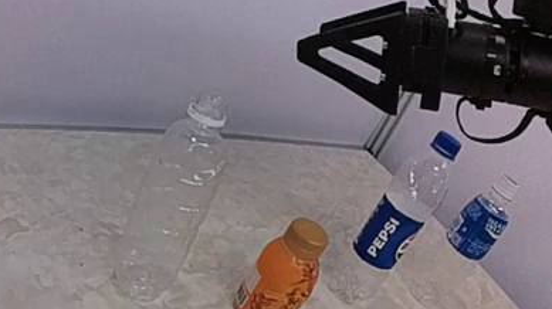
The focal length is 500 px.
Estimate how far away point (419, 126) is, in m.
1.025
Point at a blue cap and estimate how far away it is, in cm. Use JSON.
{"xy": [444, 142], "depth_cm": 48.5}
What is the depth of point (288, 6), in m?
0.746
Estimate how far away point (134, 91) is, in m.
0.730
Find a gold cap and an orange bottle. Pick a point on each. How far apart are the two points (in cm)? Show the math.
Gold cap: pixel (305, 238), depth ≈ 45.7 cm
Orange bottle: pixel (281, 284), depth ≈ 47.1 cm
Difference in the image plane ≈ 4.8 cm
Depth difference = 47.1 - 45.7 = 1.4 cm
Distance = √(difference in the image plane² + depth difference²) = √(4.8² + 1.4²) = 5.0 cm
